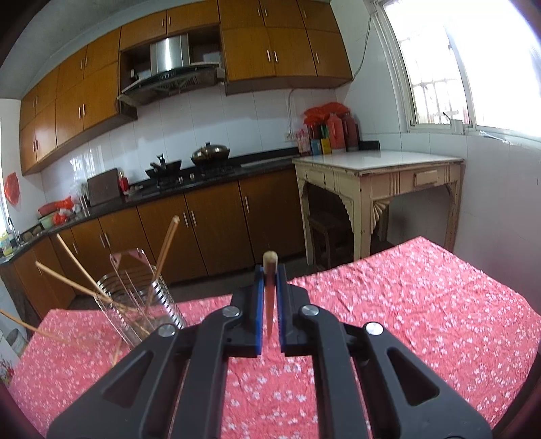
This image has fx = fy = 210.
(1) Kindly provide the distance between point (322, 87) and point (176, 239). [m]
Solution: Close to 1.88m.
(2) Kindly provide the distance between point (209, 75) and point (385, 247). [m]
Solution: Close to 1.94m.
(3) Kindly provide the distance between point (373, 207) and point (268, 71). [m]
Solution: Close to 1.29m.
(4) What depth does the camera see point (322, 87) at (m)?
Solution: It's about 1.69m away.
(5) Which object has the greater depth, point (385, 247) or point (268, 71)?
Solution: Looks like point (385, 247).
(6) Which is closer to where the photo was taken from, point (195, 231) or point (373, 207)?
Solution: It's point (373, 207).
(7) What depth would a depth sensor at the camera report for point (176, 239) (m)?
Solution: The depth is 1.33m.
